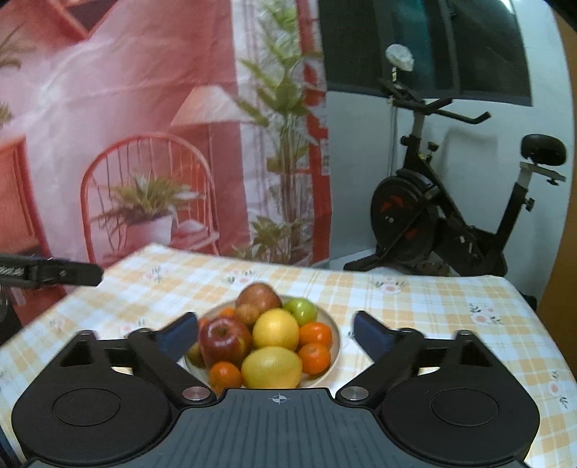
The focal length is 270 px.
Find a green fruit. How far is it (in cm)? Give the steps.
Pixel: (303, 309)
Opposite edges: (292, 298), (312, 321)
Span in pixels = √((312 − 292)² + (321 − 298)²) = 30 px
Actual span ≈ 4.0 cm
Distance from the camera = focal length × actual span / span in pixels = 270 × 4.0 / 30 = 36.0 cm
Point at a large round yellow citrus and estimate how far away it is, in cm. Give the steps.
Pixel: (275, 327)
Opposite edges: (253, 327), (298, 330)
Span in pixels = √((298 − 253)² + (330 − 327)²) = 45 px
Actual span ≈ 5.1 cm
Distance from the camera = focal length × actual span / span in pixels = 270 × 5.1 / 45 = 30.6 cm
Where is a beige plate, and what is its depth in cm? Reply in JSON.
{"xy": [307, 381], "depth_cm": 26.4}
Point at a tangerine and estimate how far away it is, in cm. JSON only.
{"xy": [315, 355], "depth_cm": 27.6}
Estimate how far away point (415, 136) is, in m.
1.060
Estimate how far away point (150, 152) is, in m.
0.653
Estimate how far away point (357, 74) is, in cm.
139.7
